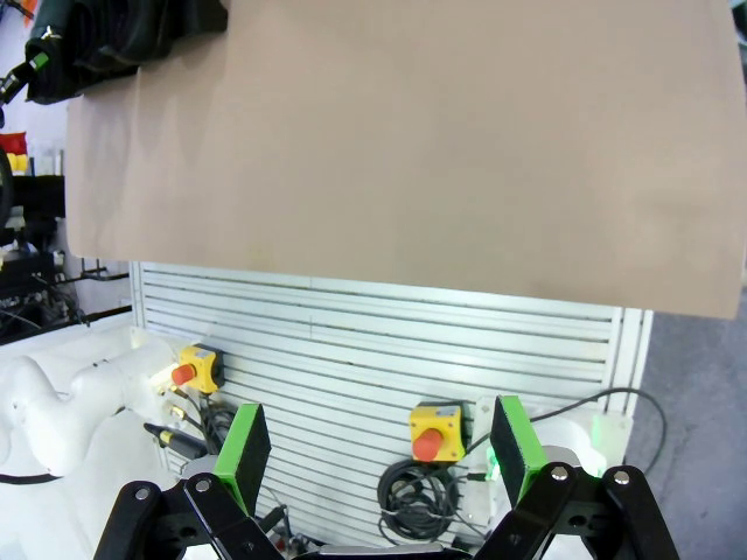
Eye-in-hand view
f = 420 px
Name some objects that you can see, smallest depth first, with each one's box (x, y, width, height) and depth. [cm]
1. black bag: [26, 0, 202, 104], 45.1 cm
2. coiled black cable: [377, 460, 82, 84], 65.8 cm
3. coiled black cable: [200, 396, 36, 59], 83.4 cm

